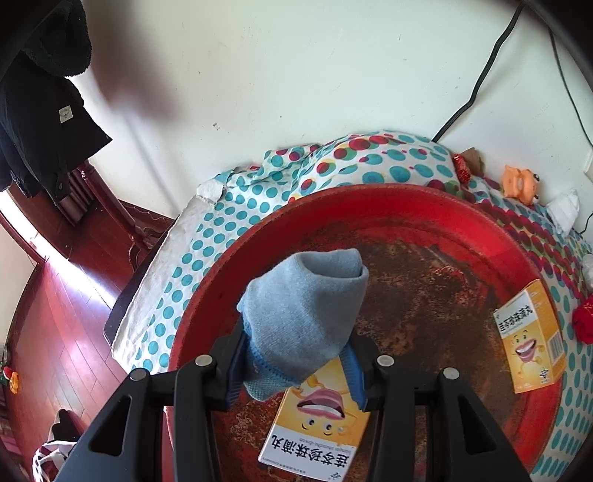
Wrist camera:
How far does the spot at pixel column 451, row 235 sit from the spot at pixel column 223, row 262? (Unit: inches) 8.6 inches
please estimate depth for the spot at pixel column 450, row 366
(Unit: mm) 130 millimetres
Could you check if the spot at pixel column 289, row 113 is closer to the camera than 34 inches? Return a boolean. true
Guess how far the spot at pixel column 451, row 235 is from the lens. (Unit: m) 0.193 metres
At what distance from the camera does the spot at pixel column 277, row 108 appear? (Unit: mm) 352 millimetres
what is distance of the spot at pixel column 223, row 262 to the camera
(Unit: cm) 16.2 centimetres
